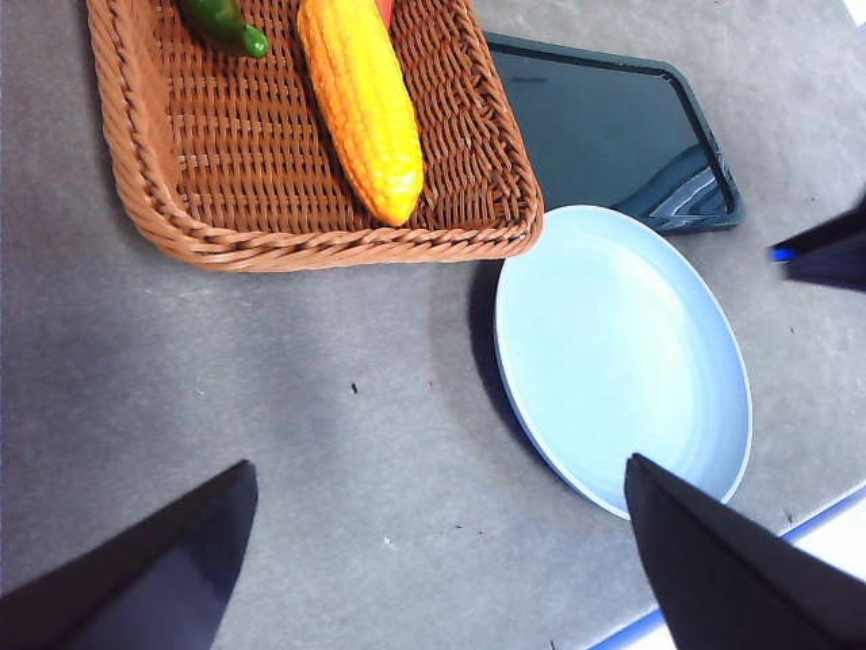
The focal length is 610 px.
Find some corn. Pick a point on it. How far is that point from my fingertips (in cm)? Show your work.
Where the fingertips would meet: pixel (448, 473), depth: about 12.3 cm
Corn: pixel (361, 100), depth: about 30.6 cm
Ahead = object depth - fingertip depth = 30.6 - 12.3 = 18.3 cm
Right of the fingertips: about -4.1 cm
Down from the fingertips: about -14.1 cm
Total distance = sqrt(ahead^2 + right^2 + down^2) = sqrt(18.3^2 + (-4.1)^2 + (-14.1)^2) = 23.5 cm
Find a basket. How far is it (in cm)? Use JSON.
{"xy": [148, 203], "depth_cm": 21.3}
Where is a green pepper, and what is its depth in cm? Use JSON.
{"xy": [225, 20], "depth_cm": 28.9}
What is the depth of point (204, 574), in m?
0.101
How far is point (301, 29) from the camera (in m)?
0.328
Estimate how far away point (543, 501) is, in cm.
32.7
